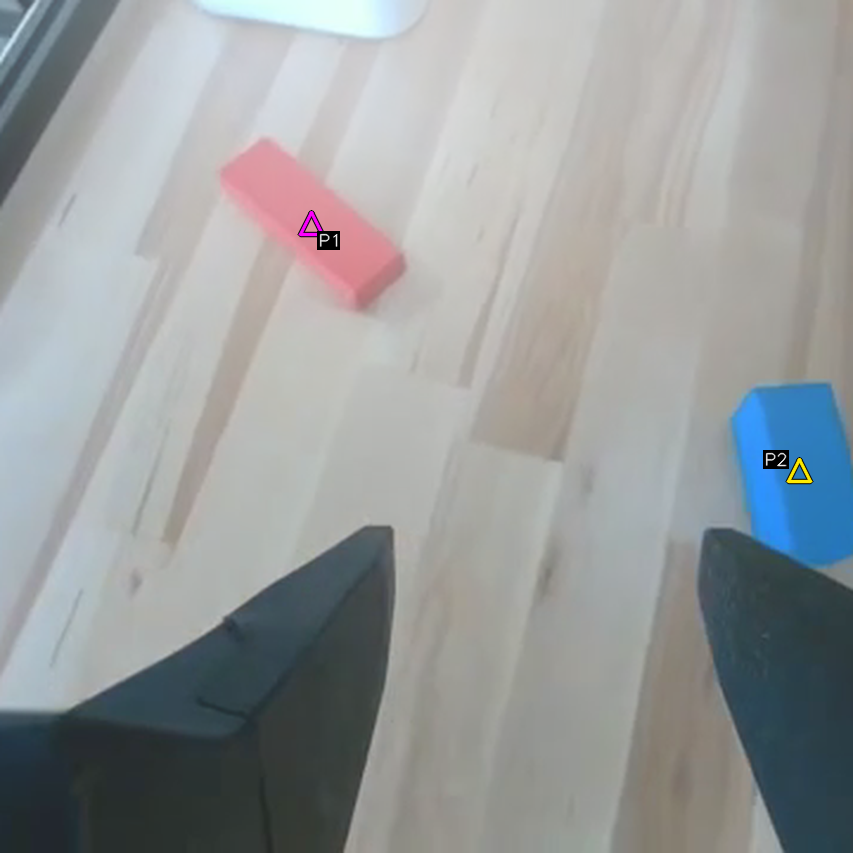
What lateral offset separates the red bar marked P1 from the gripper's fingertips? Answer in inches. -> left 3.4
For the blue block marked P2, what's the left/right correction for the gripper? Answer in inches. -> right 3.8
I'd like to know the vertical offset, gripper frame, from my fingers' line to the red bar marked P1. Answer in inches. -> up 1.1
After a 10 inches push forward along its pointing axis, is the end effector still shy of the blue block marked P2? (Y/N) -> N.
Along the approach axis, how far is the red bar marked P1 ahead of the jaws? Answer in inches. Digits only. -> 9.4
